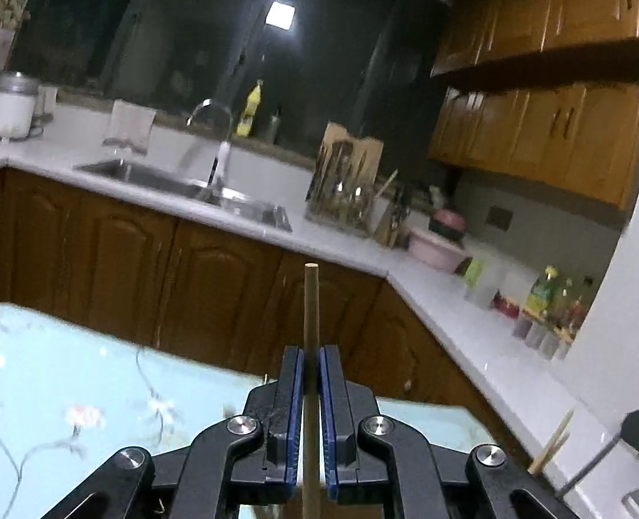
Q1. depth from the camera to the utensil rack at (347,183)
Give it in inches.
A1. 59 in

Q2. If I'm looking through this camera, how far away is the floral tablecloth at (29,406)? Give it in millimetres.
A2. 270 mm

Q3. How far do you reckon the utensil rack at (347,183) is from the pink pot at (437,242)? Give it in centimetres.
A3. 46 cm

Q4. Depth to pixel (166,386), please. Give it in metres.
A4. 0.41 m

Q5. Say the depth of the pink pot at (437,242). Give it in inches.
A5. 60 in

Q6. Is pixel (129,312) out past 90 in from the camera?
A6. no

